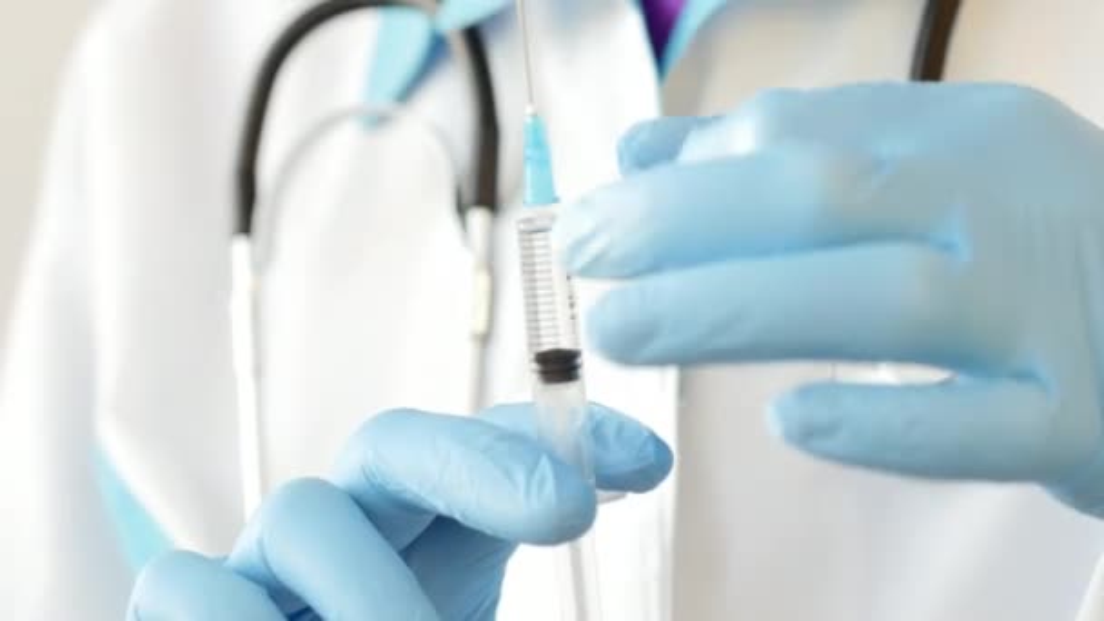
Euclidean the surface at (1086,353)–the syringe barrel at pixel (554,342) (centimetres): 10.5
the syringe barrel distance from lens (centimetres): 46.8
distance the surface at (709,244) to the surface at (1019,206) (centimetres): 6.0
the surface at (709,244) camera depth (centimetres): 42.6
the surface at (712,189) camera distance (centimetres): 42.3
